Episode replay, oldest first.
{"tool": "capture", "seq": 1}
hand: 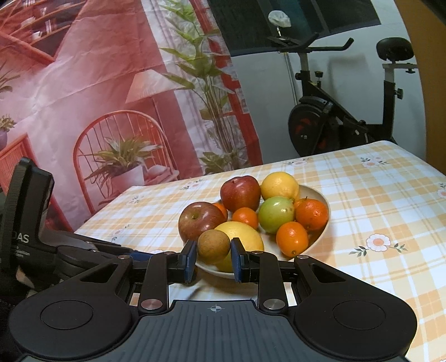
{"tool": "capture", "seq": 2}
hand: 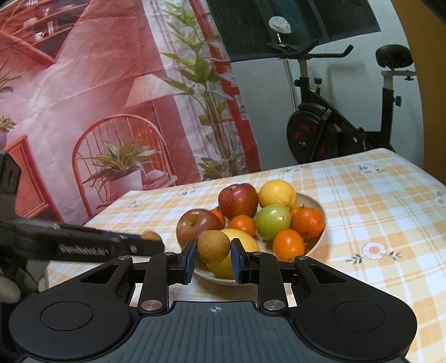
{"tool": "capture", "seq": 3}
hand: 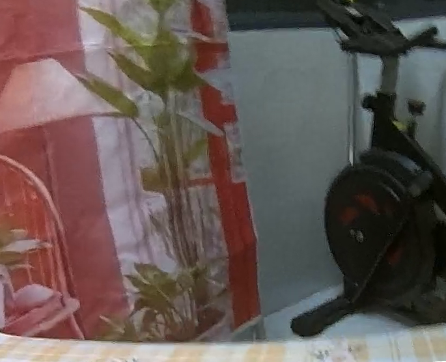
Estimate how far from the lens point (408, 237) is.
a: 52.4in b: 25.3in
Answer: a
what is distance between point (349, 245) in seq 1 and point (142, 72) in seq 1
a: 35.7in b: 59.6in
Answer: a
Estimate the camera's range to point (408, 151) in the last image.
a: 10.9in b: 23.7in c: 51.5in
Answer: c
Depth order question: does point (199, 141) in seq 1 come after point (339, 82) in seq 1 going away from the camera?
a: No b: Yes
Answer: a
